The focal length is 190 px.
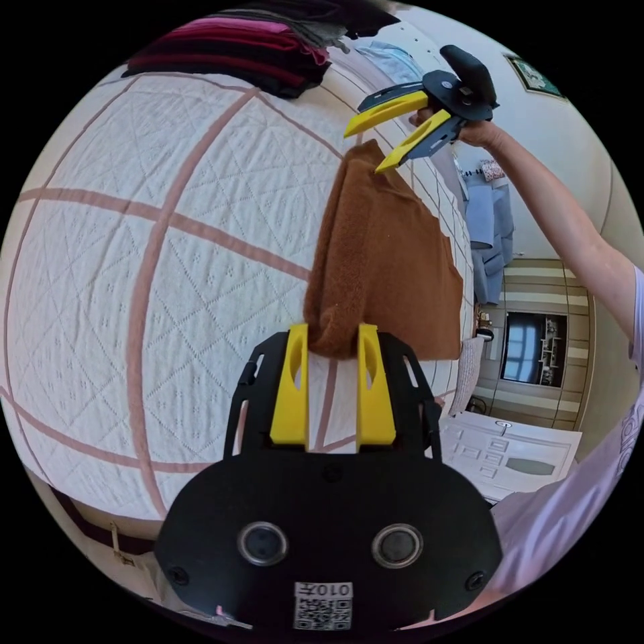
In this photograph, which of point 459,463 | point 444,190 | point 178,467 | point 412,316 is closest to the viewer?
point 178,467

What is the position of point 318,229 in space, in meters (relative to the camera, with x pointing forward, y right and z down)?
(0.190, -0.006, -0.110)

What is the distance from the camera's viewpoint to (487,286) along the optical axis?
242.2 cm

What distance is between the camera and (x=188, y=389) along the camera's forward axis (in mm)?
124

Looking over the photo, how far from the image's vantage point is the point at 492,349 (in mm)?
2685

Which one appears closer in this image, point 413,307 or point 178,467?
point 178,467

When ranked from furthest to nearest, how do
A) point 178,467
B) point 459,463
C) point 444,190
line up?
point 459,463 → point 444,190 → point 178,467

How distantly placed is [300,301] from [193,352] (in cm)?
10.8

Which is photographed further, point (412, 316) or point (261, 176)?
point (412, 316)

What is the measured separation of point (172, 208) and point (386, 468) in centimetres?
20.5

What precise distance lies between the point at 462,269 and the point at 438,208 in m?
0.318

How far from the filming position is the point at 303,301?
7.27 inches

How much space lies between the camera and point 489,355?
2715mm

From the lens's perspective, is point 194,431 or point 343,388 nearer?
point 194,431

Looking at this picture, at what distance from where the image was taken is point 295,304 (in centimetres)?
18.0

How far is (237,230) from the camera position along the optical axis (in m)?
0.139

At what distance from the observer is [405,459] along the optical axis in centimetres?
4.9

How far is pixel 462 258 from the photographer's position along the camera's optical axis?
67.6cm

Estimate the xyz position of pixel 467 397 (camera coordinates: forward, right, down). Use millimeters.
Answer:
(641, 624, 295)

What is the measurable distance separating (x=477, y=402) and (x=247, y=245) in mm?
4162

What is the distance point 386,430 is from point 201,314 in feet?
0.474

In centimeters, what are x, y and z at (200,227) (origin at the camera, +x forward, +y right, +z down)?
(12.0, -9.9, -8.2)

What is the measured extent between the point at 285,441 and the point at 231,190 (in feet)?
0.627
